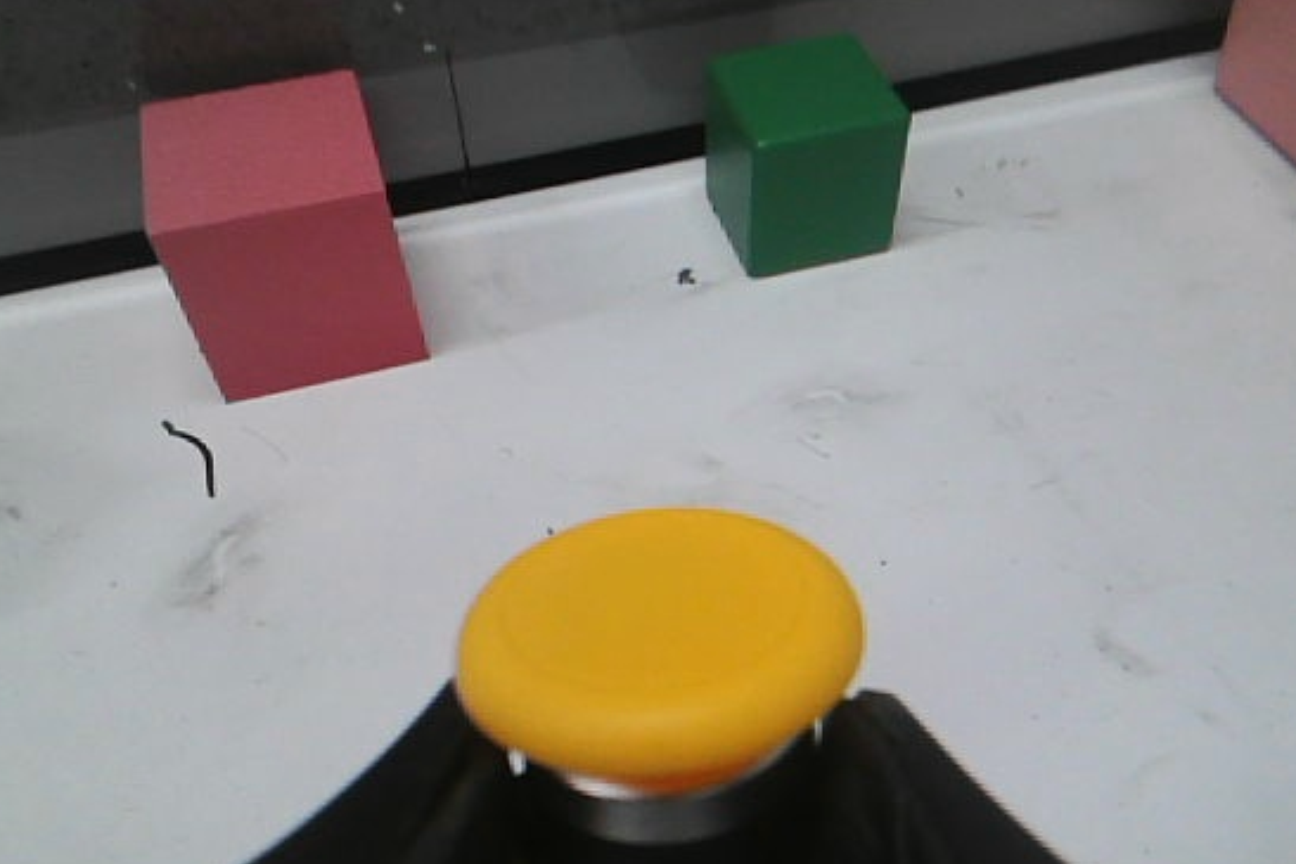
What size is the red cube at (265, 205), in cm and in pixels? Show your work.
Actual size: about 8.3 cm
Opposite edges: (235, 91), (312, 384)
Size in the image = sqrt((312 - 235)^2 + (384 - 91)^2) = 303 px
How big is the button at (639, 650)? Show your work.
Actual size: about 3.6 cm
Opposite edges: (460, 650), (861, 650)
Size in the image = 861 - 460 = 401 px
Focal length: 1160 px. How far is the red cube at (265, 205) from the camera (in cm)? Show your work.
Depth = focal length * actual size / size in the image = 1160 * 8.3 / 303 = 31.8 cm
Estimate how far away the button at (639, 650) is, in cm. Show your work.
Depth = focal length * actual size / size in the image = 1160 * 3.6 / 401 = 10.4 cm
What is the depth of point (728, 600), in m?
0.105
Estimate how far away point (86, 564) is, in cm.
30.1
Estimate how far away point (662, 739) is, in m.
0.093
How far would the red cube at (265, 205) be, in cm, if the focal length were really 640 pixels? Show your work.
Depth = focal length * actual size / size in the image = 640 * 8.3 / 303 = 17.5 cm
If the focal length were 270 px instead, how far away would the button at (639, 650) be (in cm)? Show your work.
Depth = focal length * actual size / size in the image = 270 * 3.6 / 401 = 2.4 cm
